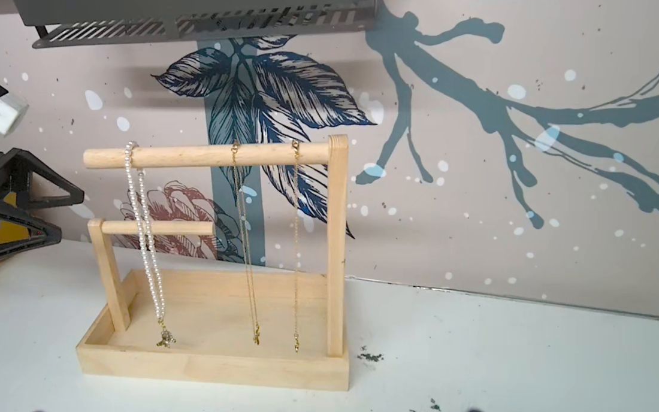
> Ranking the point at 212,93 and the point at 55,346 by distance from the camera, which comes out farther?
point at 212,93
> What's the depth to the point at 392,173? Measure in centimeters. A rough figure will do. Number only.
58
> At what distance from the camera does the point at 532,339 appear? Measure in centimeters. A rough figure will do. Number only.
52
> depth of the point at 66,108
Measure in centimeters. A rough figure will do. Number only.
62
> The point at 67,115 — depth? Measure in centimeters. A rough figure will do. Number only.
62
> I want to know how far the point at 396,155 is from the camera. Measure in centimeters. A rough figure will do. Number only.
57
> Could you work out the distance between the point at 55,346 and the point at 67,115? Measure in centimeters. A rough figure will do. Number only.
37
